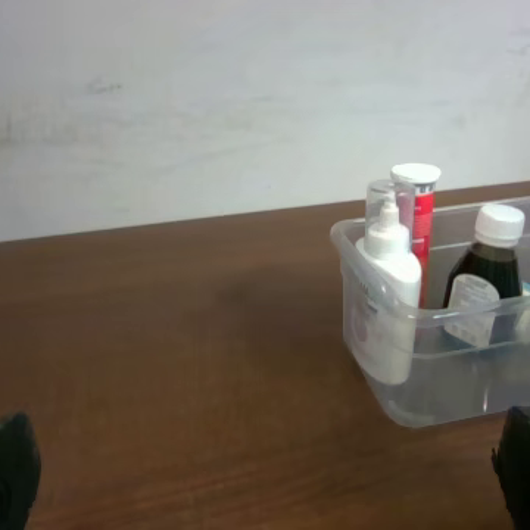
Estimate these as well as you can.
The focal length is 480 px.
Question: Would lining up on the small bottle at pixel column 485, row 281 mean heading right? Reply YES or NO.
Answer: YES

Question: What's the range from the camera to the small bottle at pixel column 485, row 281? (Unit: centimeters) Answer in a sentence.
Answer: It's 33.4 cm away.

